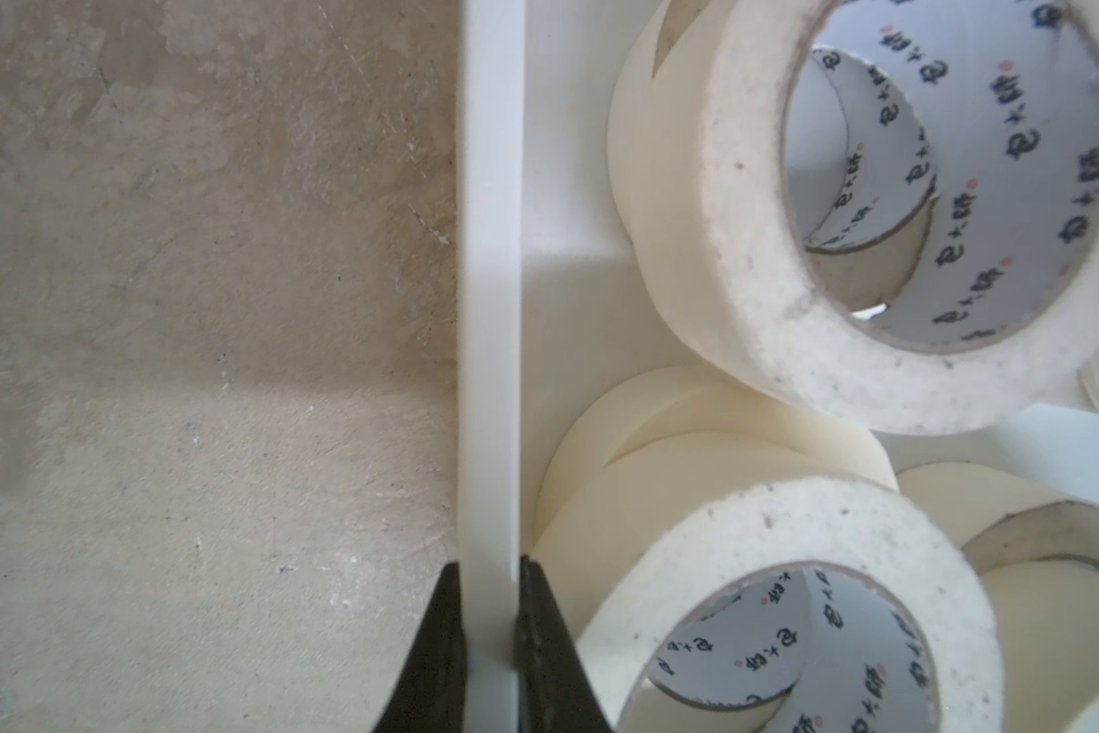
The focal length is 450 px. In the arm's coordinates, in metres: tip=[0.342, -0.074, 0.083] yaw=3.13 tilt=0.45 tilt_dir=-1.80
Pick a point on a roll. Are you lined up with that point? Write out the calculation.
Roll: pixel (979, 53)
Going straight down, the gripper lands at: (496, 589)
Offset right in the image ≈ 0.125 m
Offset up in the image ≈ 0.116 m
Image right, in the arm's axes = (cos(yaw), sin(yaw)) = (cos(3.13), sin(3.13)) = (-1.000, 0.012)
Image up, in the arm's axes = (-sin(yaw), cos(yaw)) = (-0.012, -1.000)
Move = offset right · image right + offset up · image up = 0.125 · (-1.000, 0.012) + 0.116 · (-0.012, -1.000) = (-0.126, -0.115) m
Target = tip + move = (0.342, -0.074) + (-0.126, -0.115) = (0.216, -0.189) m
Distance to move = √((-0.126)² + (-0.115)²) = 0.171 m
Lined up (within 0.02 m)? 0.171 ≥ 0.02, so no
